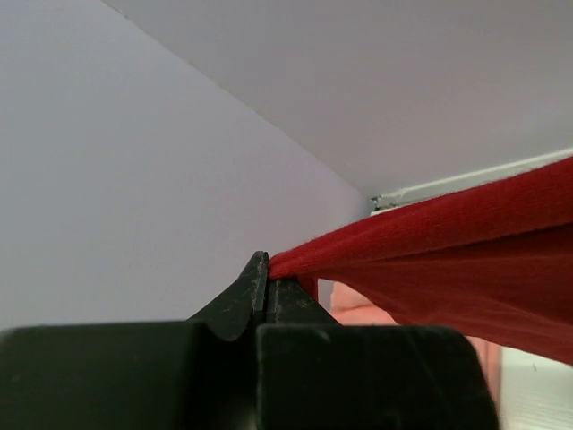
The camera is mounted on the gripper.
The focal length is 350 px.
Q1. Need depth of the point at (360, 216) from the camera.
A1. 69.9 cm.

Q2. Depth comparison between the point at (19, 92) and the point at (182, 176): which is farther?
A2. The point at (182, 176).

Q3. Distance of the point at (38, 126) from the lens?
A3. 40.1 cm.

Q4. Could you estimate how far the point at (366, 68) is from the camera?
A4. 44.1 cm.

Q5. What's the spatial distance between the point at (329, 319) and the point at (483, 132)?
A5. 49.2 cm.

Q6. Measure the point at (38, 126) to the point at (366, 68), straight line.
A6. 40.0 cm.

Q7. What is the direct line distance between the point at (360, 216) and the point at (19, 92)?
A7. 56.0 cm.

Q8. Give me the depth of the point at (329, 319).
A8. 8.1 cm.

